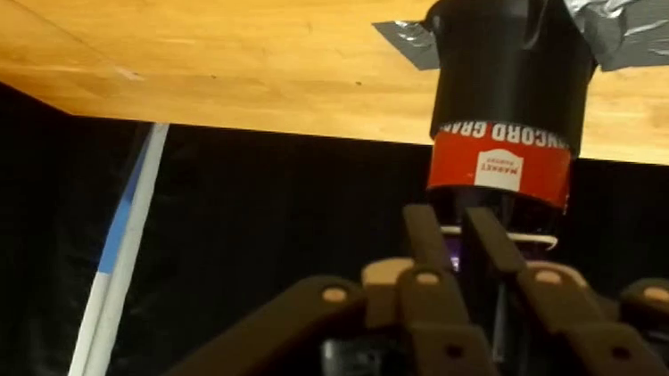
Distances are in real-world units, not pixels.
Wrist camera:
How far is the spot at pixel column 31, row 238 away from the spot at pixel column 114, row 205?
0.109 metres

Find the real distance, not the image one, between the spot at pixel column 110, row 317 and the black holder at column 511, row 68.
0.711 metres

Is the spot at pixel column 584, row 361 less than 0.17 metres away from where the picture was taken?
yes

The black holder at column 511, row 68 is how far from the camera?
0.327 metres

